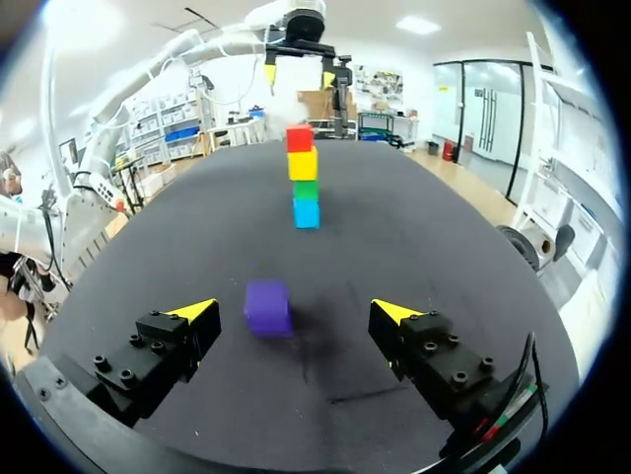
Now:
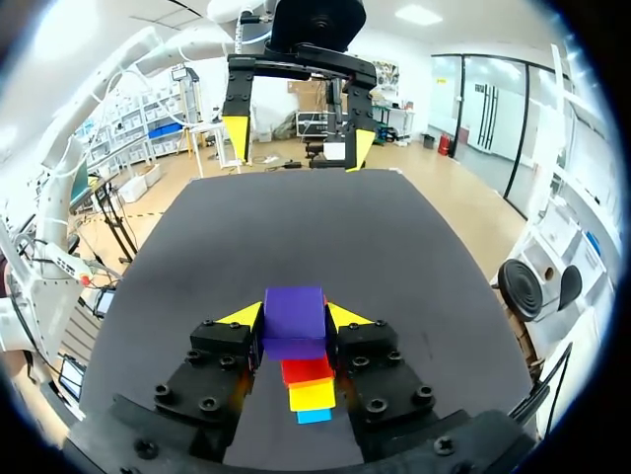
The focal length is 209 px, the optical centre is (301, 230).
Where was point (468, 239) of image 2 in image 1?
hidden
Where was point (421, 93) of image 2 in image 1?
[425, 101]
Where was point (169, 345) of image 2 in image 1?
[200, 205]
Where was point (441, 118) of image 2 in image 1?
[444, 125]
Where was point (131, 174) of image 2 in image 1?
[148, 172]
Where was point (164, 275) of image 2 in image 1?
[201, 181]
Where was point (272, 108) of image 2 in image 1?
[284, 116]
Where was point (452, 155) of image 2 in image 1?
[455, 160]
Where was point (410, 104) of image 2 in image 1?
[414, 112]
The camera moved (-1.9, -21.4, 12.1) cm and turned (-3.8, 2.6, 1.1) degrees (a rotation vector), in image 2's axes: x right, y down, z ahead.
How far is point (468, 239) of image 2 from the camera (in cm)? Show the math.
In image 1: hidden, so can't triangulate
Depth by eye ≈ 147.1 cm
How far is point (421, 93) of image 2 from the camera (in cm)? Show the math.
In image 1: (425, 101)
Lens distortion: too large to triangulate
Depth by eye ≈ 332.8 cm
